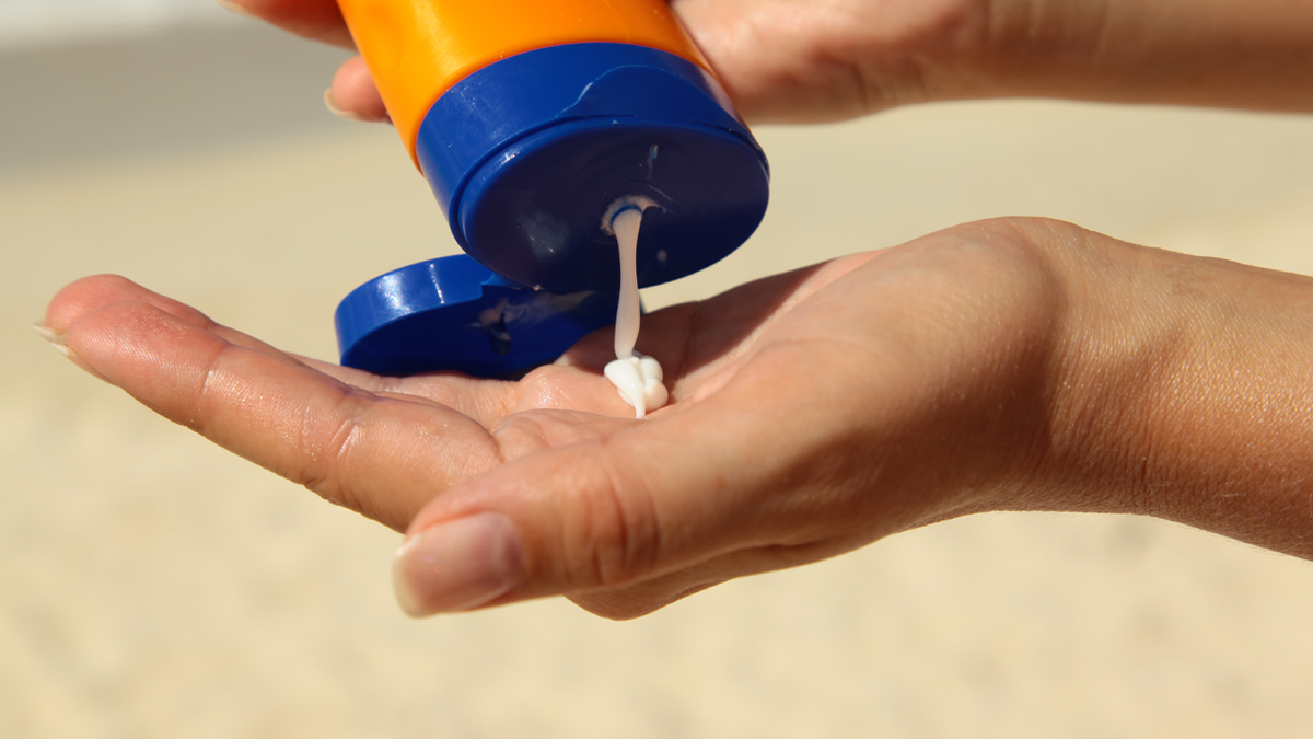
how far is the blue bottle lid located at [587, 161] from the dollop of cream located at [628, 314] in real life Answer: around 1.4 in
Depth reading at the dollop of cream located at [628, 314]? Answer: around 9.6 in
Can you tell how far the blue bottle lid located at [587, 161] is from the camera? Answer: around 8.6 in
